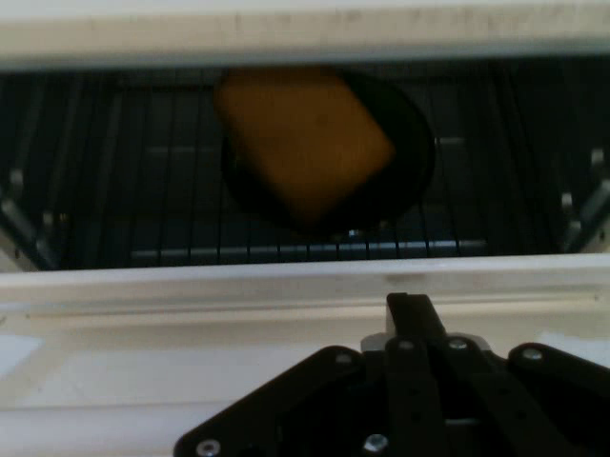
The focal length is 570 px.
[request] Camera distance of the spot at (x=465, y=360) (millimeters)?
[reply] 130 mm
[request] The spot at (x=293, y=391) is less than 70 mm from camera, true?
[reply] no
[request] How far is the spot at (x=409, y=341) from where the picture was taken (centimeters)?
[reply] 13.7 cm
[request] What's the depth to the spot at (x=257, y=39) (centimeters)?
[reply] 20.8 cm
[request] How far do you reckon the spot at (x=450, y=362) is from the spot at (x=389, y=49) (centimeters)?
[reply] 12.7 cm
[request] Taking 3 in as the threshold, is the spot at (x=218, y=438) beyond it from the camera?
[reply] yes
